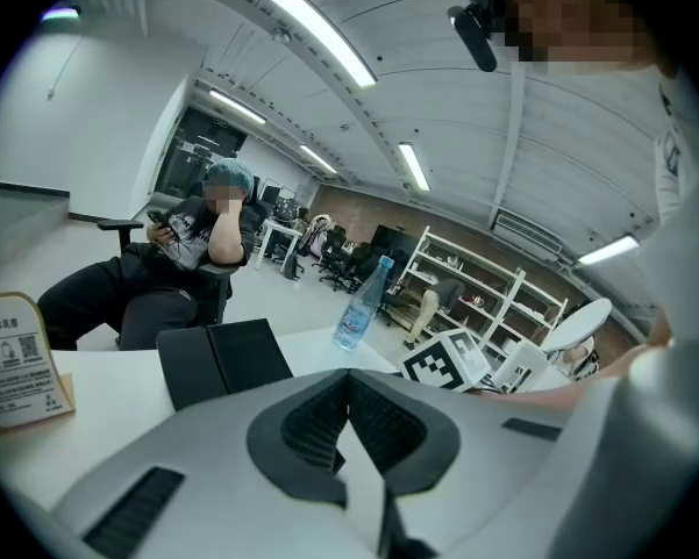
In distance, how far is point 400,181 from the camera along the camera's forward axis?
3412mm

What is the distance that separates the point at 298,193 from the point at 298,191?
0.071m

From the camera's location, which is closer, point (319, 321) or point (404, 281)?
point (319, 321)

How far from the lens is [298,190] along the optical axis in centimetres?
488.0

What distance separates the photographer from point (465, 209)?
3344mm

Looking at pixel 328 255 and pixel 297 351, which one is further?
pixel 328 255

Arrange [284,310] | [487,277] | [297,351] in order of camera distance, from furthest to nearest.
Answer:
[487,277], [284,310], [297,351]

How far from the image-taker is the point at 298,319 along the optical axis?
191.1 cm

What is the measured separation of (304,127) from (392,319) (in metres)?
4.461

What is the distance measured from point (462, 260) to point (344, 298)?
257.7 cm

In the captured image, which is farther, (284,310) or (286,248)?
(286,248)

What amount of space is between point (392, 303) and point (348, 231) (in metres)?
2.745

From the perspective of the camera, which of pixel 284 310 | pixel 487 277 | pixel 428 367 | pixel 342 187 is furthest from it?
pixel 342 187

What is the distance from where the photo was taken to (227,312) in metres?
1.426

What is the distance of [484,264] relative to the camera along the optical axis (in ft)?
9.599

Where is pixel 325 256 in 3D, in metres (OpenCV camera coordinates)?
(-0.580, -0.556, 4.133)

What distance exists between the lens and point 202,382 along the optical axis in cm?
10.7

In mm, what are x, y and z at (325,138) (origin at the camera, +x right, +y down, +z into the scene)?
(-535, -3156, 3329)

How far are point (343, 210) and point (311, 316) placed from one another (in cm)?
387.5

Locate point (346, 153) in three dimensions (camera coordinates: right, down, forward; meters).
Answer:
(-0.077, -3.024, 3.731)

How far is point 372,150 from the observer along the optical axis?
10.106 feet

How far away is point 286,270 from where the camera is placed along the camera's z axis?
9.128 ft

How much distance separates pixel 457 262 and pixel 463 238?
67.5 cm
